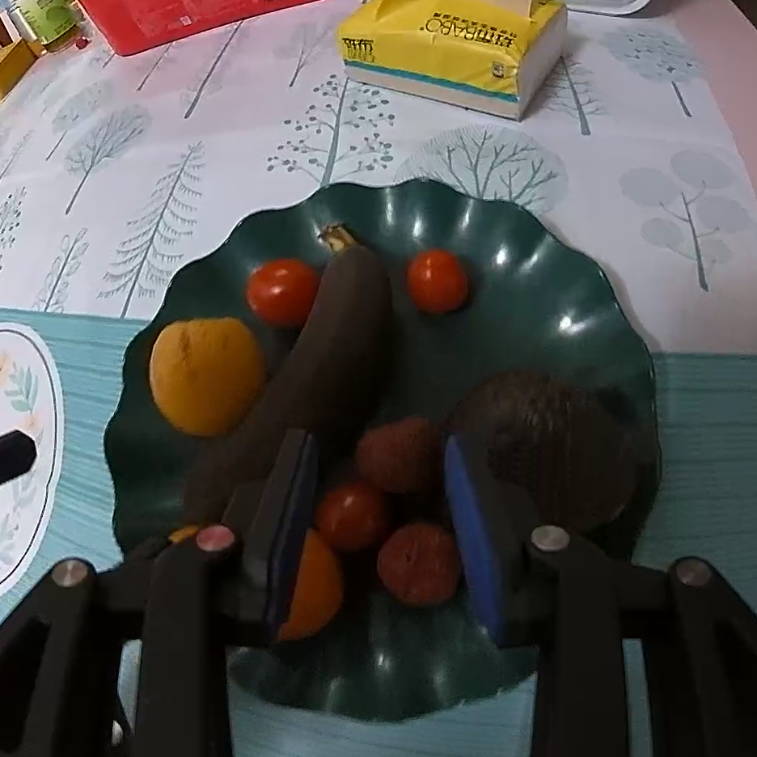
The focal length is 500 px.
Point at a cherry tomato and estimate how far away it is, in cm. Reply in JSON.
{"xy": [281, 289], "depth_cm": 21.9}
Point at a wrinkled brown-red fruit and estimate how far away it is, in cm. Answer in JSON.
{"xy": [420, 567], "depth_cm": 15.6}
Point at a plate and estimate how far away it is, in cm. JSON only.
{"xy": [541, 308], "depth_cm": 21.0}
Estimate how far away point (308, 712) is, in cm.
15.6
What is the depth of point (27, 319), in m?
0.288
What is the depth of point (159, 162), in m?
0.334
